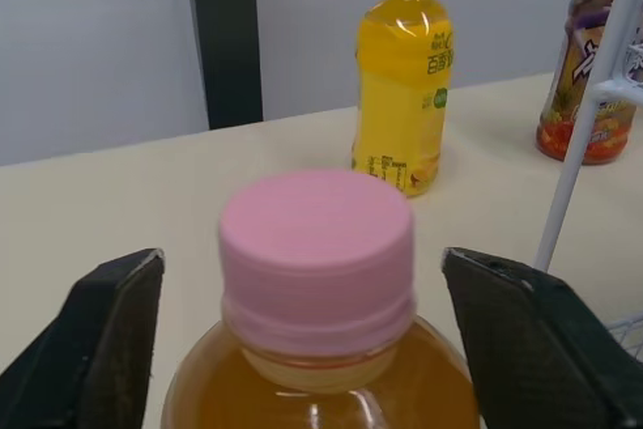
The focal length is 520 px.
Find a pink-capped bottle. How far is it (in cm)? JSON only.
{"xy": [320, 294], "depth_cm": 6.9}
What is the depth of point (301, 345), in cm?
7.4
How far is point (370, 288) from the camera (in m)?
0.07
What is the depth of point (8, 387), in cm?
6.3
